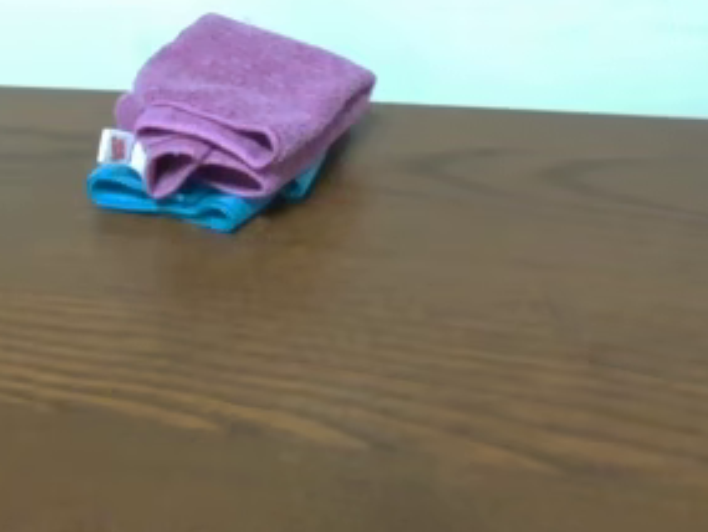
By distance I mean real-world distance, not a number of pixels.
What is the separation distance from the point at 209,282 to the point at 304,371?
0.09m

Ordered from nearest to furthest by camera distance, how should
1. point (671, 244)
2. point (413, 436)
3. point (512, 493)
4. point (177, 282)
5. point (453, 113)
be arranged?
point (512, 493), point (413, 436), point (177, 282), point (671, 244), point (453, 113)

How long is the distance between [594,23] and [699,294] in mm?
258

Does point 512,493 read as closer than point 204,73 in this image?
Yes

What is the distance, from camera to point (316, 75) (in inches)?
19.89

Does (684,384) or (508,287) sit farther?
(508,287)

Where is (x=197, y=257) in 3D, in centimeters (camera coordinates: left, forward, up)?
(8.7, 44.2, 0.5)

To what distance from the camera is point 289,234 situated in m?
0.46

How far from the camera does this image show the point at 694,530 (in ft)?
0.97

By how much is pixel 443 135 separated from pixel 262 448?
1.038ft

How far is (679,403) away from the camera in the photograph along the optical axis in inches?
13.91

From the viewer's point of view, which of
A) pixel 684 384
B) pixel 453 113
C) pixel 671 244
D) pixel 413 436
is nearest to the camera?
pixel 413 436

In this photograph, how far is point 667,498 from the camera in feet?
1.01

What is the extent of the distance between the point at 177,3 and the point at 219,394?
385 millimetres

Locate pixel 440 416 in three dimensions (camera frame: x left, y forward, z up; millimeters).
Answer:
(-36, 342, -64)

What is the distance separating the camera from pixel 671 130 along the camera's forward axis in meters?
0.58

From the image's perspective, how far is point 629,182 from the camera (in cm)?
52.1

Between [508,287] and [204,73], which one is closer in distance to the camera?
[508,287]

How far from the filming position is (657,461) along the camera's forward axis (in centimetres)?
32.5

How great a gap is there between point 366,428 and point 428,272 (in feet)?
0.40

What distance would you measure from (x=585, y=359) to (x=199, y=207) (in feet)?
0.74

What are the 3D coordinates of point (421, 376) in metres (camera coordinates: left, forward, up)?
(-0.029, 0.363, -0.050)

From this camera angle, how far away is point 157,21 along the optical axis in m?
0.64
